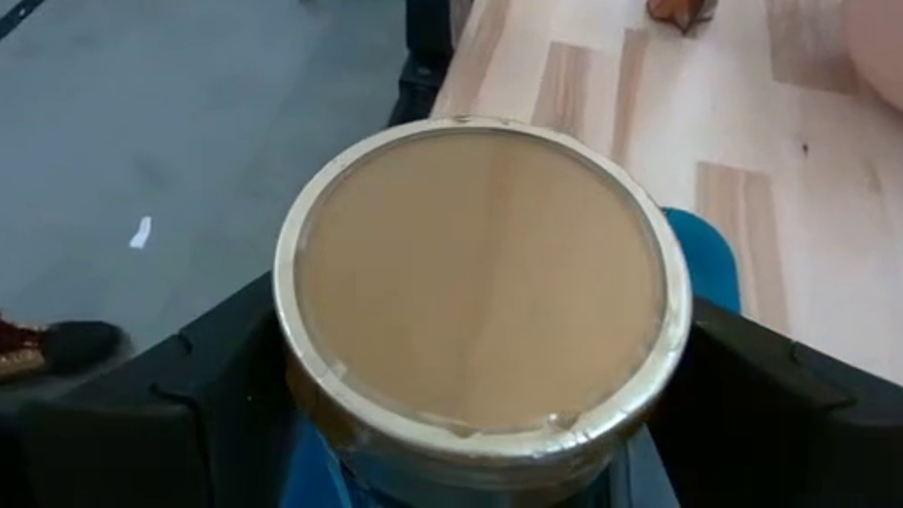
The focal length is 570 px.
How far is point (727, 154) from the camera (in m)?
0.302
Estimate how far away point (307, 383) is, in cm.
7.2
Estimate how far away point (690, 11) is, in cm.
34.8
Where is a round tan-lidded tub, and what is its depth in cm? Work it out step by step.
Pixel: (478, 293)
Endpoints: (276, 312), (692, 312)
Span in pixels = 692 − 276 = 416 px
True span ≈ 5.5 cm
Depth = focal length × true span / span in pixels = 570 × 5.5 / 416 = 7.5 cm
